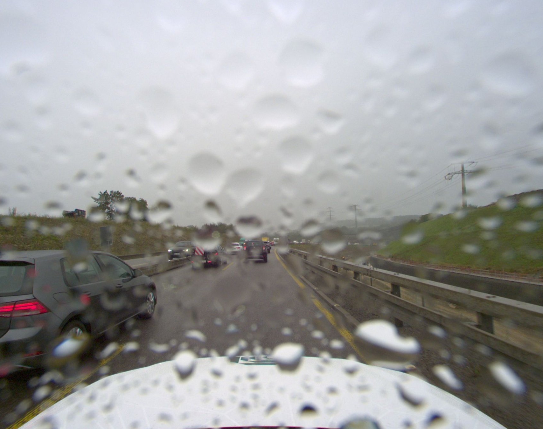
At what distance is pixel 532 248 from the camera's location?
6328cm

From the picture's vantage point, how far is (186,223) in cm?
1679

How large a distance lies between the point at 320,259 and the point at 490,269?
71.5 metres

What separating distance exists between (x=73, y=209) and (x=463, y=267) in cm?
7736

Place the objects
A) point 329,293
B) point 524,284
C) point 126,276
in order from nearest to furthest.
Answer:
point 126,276, point 329,293, point 524,284

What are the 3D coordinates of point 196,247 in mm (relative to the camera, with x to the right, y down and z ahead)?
(-4250, 1806, 16844)

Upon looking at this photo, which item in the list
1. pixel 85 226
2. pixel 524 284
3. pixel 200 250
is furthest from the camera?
pixel 524 284

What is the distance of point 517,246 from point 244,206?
7343 cm

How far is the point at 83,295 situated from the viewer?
367 cm

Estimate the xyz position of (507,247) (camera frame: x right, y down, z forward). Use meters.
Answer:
(50.92, 7.32, 70.52)

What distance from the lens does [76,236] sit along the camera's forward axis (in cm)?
3635

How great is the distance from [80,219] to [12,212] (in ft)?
35.7

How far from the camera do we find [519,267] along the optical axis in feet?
194

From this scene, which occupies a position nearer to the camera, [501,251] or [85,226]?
[85,226]

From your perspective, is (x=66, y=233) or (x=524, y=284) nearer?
(x=66, y=233)

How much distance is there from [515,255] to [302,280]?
2811 inches

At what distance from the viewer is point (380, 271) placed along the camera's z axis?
5778 millimetres

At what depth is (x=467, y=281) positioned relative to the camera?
2698 inches

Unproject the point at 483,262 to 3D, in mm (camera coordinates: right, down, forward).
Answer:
(46892, 10729, 71809)

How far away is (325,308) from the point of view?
6830 millimetres

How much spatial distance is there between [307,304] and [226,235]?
46.8 feet

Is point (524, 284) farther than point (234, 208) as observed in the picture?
Yes

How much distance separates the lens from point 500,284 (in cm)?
5767
